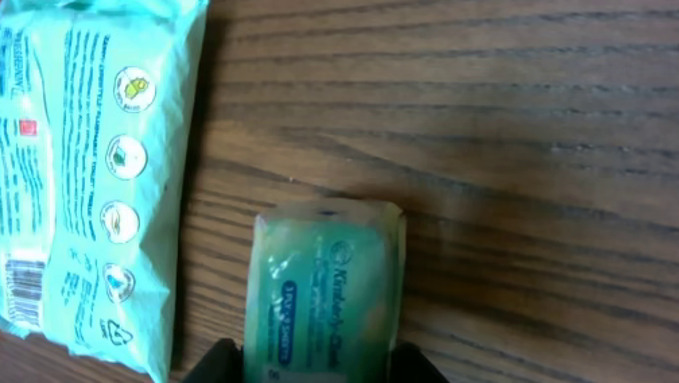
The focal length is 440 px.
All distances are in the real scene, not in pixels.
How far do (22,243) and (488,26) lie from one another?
0.163 meters

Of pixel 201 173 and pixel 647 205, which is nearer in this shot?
pixel 647 205

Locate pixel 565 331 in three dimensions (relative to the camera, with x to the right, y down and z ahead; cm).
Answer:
(5.7, 3.5, 11.0)

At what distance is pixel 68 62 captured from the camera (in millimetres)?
127

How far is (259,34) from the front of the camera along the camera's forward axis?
0.135 m

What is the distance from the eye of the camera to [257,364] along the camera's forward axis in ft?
0.250

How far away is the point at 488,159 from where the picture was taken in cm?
11.4

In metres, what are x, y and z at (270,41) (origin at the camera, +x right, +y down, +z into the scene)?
(-0.021, -0.046, 0.134)

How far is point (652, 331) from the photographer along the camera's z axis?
103 millimetres

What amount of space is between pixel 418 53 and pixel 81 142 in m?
0.101

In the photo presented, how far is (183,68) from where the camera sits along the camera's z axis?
0.406 ft

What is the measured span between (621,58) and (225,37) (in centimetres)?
11.0

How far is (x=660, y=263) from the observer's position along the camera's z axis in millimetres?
103

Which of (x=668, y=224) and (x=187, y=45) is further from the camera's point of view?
(x=187, y=45)

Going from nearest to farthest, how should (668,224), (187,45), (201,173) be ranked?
(668,224) < (187,45) < (201,173)

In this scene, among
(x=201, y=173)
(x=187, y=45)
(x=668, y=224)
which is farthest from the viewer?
(x=201, y=173)

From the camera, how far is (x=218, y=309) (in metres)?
0.143

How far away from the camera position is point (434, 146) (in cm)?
11.9

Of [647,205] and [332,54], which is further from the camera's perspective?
[332,54]

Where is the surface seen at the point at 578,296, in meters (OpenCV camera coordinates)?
(0.059, 0.026, 0.108)

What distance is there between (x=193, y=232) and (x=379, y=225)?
0.285 feet

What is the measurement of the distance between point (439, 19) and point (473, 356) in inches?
3.56

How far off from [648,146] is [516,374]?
2.54 inches
